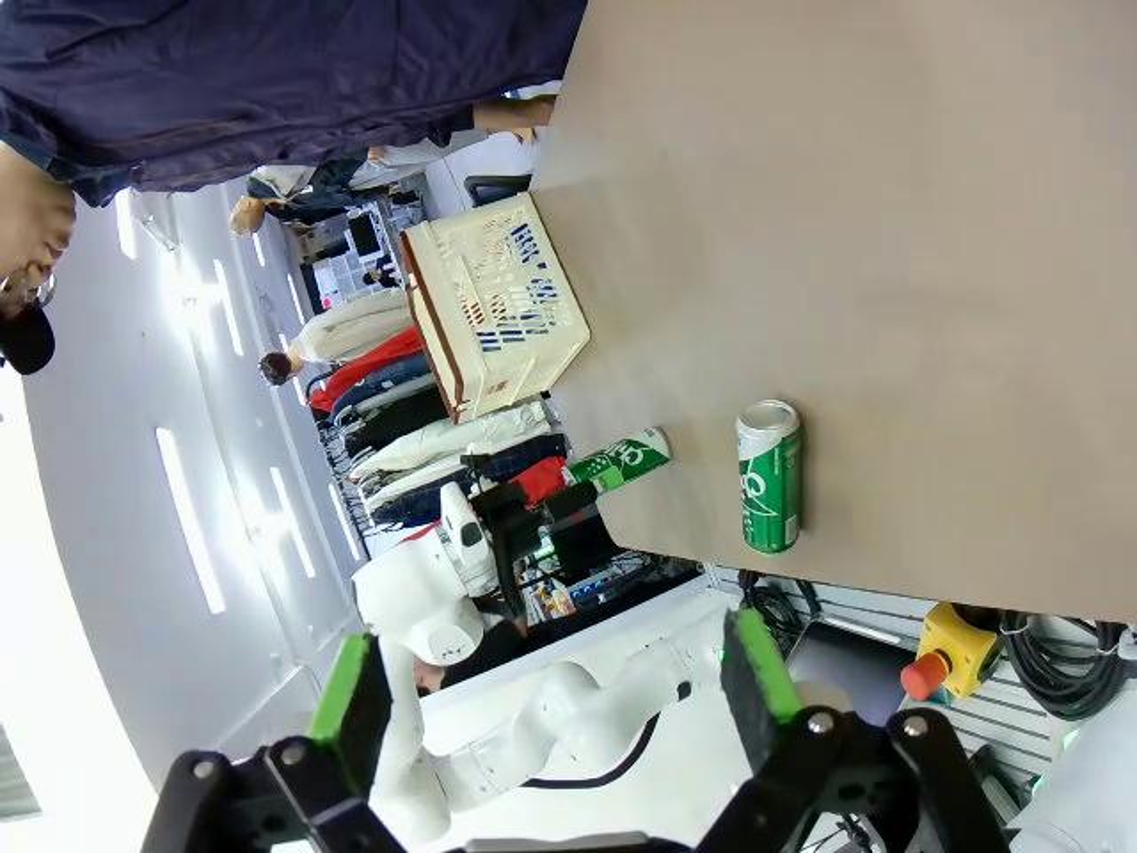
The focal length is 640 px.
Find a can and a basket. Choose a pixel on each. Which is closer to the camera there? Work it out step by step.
Can: at (768, 425), depth ≈ 51.4 cm
Basket: at (500, 318), depth ≈ 88.1 cm
Comparison: 51.4 < 88.1
Closer to the camera: can
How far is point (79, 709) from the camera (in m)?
1.69
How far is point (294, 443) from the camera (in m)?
6.02
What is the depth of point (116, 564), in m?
2.22
